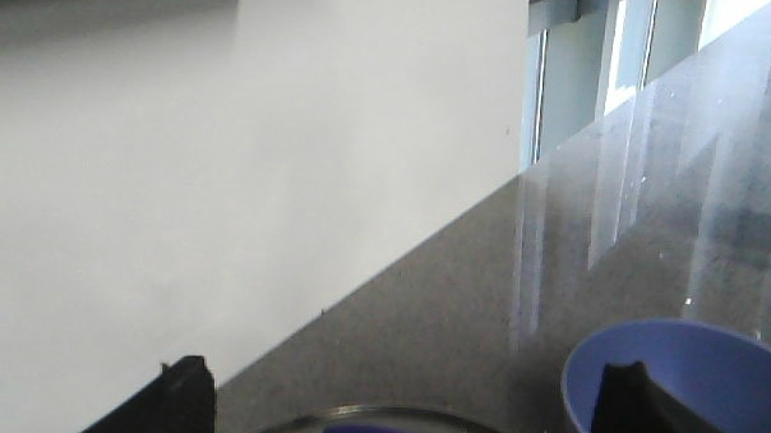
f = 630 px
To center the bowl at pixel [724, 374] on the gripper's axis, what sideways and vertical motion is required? Move the gripper 0.21 meters right and 0.16 meters down.
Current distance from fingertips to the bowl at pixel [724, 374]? Around 0.37 meters to the bowl at pixel [724, 374].
